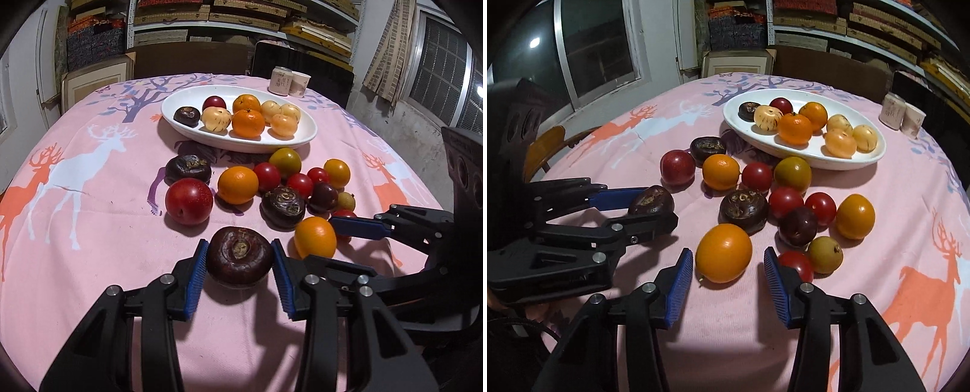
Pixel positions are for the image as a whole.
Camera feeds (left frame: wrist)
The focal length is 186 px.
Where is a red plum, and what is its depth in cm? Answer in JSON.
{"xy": [188, 201], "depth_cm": 13.4}
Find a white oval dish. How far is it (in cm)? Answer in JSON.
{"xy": [238, 142], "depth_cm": 19.2}
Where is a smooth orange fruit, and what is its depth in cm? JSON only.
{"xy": [315, 237], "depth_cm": 13.1}
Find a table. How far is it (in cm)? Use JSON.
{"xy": [91, 241], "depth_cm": 12.0}
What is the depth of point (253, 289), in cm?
12.3
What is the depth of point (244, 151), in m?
0.211
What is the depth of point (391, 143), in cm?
111.6
